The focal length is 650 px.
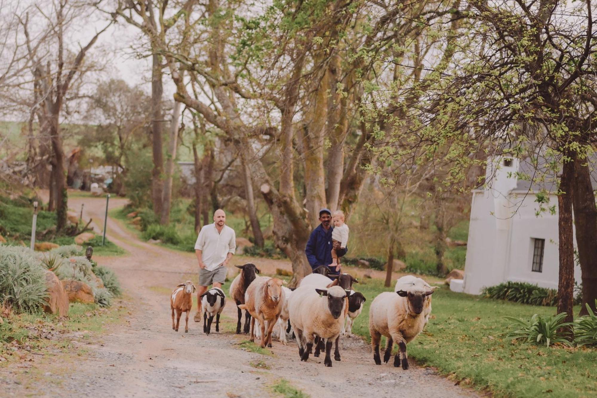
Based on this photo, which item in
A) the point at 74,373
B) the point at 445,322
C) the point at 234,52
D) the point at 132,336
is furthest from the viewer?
the point at 234,52

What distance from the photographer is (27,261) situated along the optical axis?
11562 millimetres

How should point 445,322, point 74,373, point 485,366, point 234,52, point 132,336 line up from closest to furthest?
point 74,373 → point 485,366 → point 132,336 → point 445,322 → point 234,52

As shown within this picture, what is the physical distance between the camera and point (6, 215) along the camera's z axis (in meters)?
36.3

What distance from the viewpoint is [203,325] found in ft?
44.8

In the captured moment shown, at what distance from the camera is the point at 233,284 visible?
12.5 metres

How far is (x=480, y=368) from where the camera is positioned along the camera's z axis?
29.1 feet

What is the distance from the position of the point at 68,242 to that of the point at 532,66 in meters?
27.0

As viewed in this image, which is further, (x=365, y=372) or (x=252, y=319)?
(x=252, y=319)

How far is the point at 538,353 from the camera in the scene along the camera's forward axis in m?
9.97

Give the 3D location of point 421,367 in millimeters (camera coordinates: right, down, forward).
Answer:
(1859, 2542, 9828)

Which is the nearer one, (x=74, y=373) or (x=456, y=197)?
(x=74, y=373)

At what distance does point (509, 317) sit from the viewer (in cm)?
1188

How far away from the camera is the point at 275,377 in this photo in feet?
26.0

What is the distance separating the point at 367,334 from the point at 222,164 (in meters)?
33.4

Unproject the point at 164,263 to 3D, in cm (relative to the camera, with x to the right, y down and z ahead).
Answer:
(-620, 301, 3020)

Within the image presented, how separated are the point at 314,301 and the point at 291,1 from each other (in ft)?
27.7

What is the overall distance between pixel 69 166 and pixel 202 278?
58.1 m

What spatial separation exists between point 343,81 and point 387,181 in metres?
8.52

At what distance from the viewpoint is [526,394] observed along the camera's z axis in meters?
7.52

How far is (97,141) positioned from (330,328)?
56560mm

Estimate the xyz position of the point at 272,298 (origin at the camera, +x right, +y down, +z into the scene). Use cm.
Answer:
(-40, 155, 1018)
